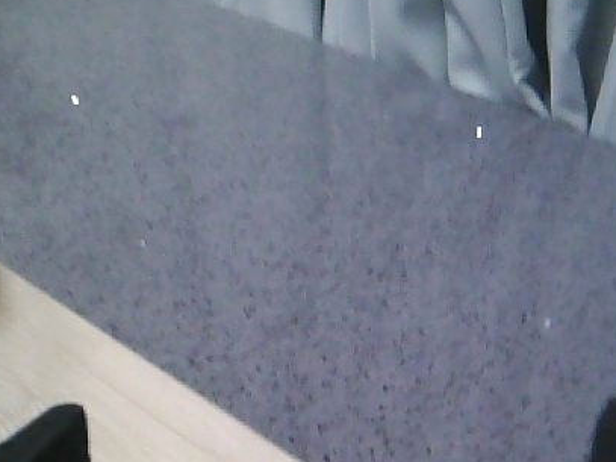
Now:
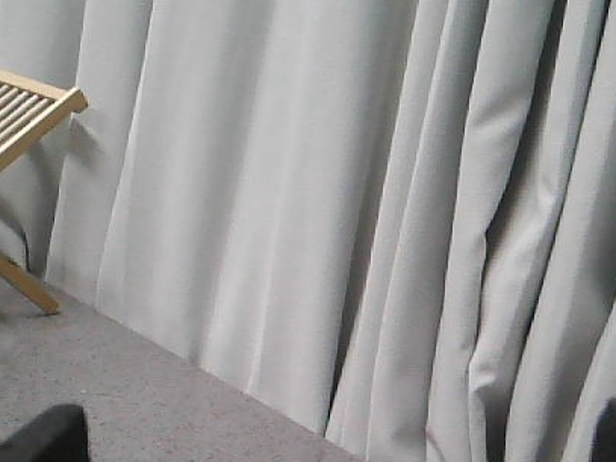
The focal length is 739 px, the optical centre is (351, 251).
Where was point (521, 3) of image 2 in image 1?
out of view
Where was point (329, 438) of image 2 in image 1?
[326, 37]
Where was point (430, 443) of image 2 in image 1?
[450, 13]
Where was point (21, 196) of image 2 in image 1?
out of view
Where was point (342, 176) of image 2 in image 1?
out of view
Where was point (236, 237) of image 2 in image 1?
out of view
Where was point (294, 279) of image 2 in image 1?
out of view
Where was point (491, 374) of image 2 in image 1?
out of view
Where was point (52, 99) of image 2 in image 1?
out of view
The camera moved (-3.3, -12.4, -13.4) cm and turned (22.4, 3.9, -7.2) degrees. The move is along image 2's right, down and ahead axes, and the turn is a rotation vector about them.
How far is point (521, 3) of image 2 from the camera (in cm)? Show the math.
In image 1: out of view, so can't triangulate
Depth by eye: about 58.2 cm
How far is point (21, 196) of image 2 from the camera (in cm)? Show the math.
In image 1: out of view, so can't triangulate
Depth by eye: about 101.7 cm
